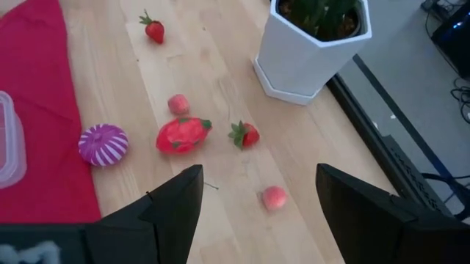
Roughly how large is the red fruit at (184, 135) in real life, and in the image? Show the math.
Physical span ≈ 6.2 cm
Edge pixels: (158, 135), (206, 135)
Span in pixels = 206 − 158 = 48 px
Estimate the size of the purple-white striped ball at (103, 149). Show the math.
Physical span ≈ 5.2 cm
Edge pixels: (103, 124), (103, 166)
Span in pixels = 166 − 124 = 42 px
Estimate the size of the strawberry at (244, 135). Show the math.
Physical span ≈ 3.5 cm
Edge pixels: (236, 125), (251, 145)
Span in pixels = √((251 − 236)² + (145 − 125)²) = 25 px
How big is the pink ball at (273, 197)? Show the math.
Physical span ≈ 3.1 cm
Edge pixels: (262, 200), (285, 195)
Span in pixels = √((285 − 262)² + (200 − 195)²) = 24 px
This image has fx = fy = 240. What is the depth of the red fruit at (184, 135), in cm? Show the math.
Depth = focal length × physical span ÷ span in pixels = 240 × 6.2 ÷ 48 = 31.0 cm
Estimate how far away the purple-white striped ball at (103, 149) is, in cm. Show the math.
Depth = focal length × physical span ÷ span in pixels = 240 × 5.2 ÷ 42 = 29.7 cm
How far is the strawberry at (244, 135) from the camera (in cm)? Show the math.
Depth = focal length × physical span ÷ span in pixels = 240 × 3.5 ÷ 25 = 33.6 cm
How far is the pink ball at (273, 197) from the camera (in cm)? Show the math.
Depth = focal length × physical span ÷ span in pixels = 240 × 3.1 ÷ 24 = 31.0 cm
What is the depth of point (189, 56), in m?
0.412
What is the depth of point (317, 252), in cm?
30.3
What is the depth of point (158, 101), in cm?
36.4
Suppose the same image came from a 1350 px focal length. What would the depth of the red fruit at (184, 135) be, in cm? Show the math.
Depth = focal length × physical span ÷ span in pixels = 1350 × 6.2 ÷ 48 = 174.4 cm
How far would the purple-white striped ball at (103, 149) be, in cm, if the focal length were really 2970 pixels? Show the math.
Depth = focal length × physical span ÷ span in pixels = 2970 × 5.2 ÷ 42 = 367.7 cm
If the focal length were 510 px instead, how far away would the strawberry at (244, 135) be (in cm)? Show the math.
Depth = focal length × physical span ÷ span in pixels = 510 × 3.5 ÷ 25 = 71.4 cm
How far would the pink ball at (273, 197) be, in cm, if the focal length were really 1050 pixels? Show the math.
Depth = focal length × physical span ÷ span in pixels = 1050 × 3.1 ÷ 24 = 135.6 cm
